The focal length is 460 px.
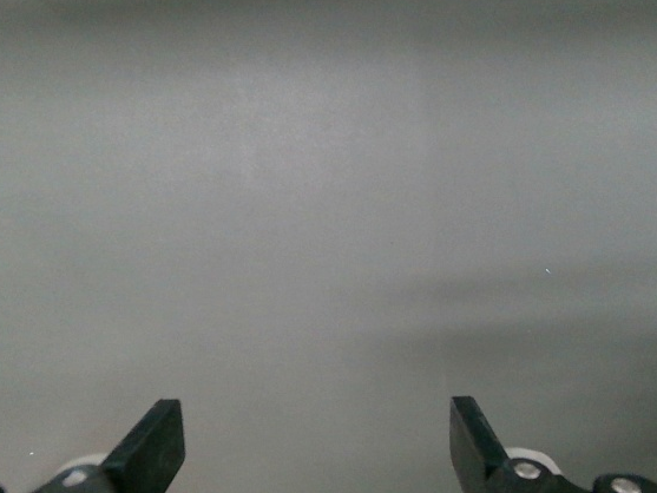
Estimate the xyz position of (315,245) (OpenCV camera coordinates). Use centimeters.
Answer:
(-1.5, -0.1, 56.0)

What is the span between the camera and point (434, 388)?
0.573 metres

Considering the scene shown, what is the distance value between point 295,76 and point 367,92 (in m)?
0.086

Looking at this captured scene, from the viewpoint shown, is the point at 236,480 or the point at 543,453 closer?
the point at 543,453

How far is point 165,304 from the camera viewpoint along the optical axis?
0.586 m

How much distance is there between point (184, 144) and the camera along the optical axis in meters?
0.556

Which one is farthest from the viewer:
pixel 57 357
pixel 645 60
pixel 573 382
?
pixel 57 357

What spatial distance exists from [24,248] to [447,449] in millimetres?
601

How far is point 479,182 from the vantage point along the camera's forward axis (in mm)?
536

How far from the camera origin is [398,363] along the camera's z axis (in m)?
0.573

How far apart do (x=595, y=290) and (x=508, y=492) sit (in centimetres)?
53.0

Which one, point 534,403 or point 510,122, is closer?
point 510,122

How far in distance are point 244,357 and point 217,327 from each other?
0.052 meters

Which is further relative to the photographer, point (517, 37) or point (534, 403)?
point (534, 403)

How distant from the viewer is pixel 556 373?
558mm

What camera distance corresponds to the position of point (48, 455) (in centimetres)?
62.9

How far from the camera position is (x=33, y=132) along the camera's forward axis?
569mm

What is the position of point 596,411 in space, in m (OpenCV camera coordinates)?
(0.341, 0.210, 0.561)

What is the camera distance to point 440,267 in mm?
553

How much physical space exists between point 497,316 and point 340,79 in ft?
1.122

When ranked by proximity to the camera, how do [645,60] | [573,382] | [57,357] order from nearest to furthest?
[645,60]
[573,382]
[57,357]

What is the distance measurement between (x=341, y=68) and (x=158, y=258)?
0.320 meters

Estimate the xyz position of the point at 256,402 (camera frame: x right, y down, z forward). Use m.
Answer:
(-0.093, 0.203, 0.594)
